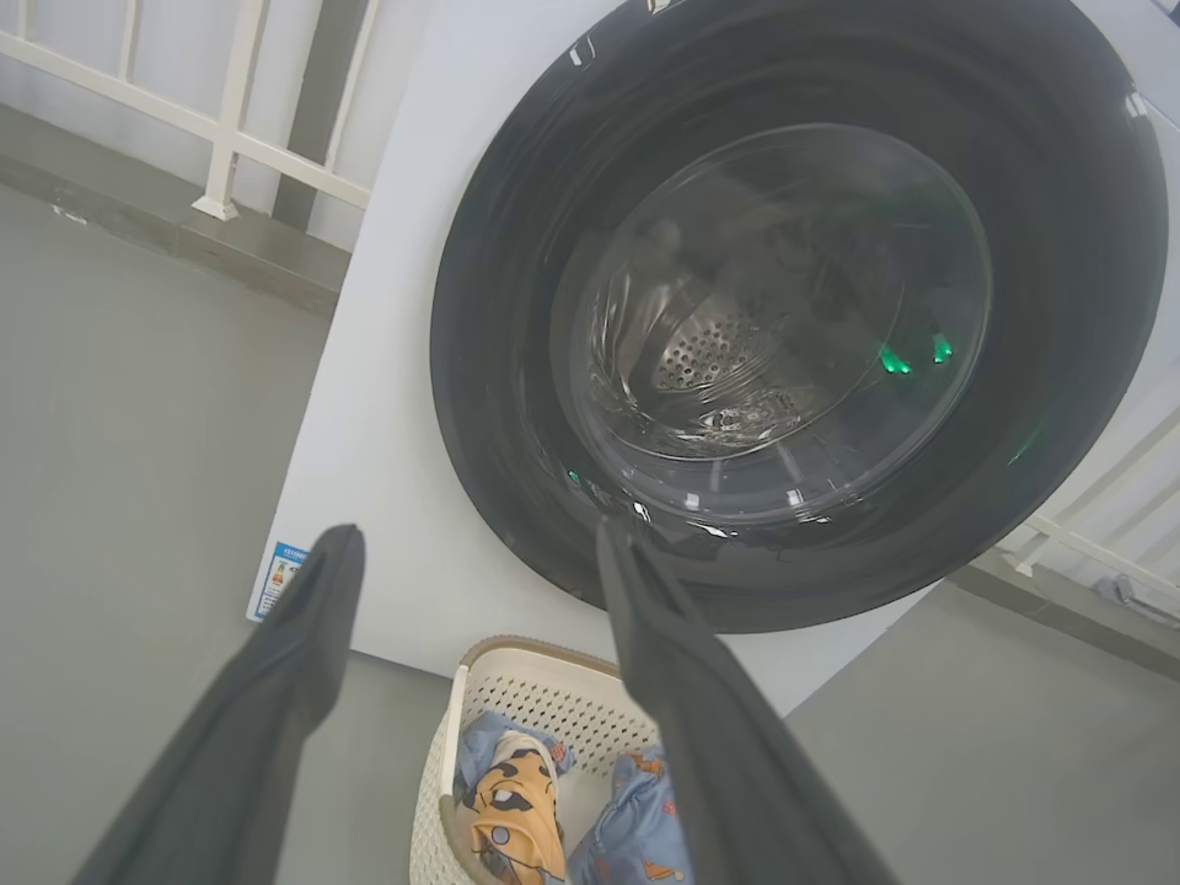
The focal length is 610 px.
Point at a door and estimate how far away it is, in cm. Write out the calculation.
Pixel: (498, 369)
Endpoints: (430, 317), (1156, 317)
Apparent span = 1156 - 430 = 726 px
Actual span ≈ 47.3 cm
Depth = focal length × actual span / apparent span = 610 × 47.3 / 726 = 39.7 cm
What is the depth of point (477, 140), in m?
0.366
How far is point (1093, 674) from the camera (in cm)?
150.7
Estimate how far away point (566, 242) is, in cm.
39.4
